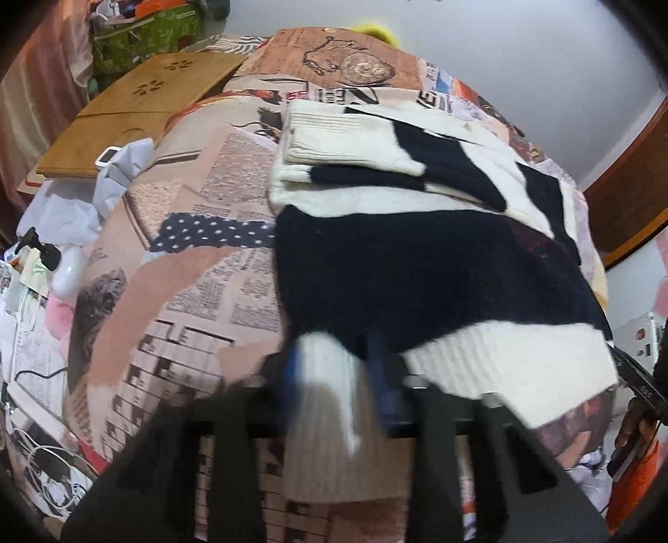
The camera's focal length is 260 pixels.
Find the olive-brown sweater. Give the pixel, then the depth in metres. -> No olive-brown sweater in view, so I can't say.
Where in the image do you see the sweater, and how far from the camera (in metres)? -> <418, 267>, 0.135 m
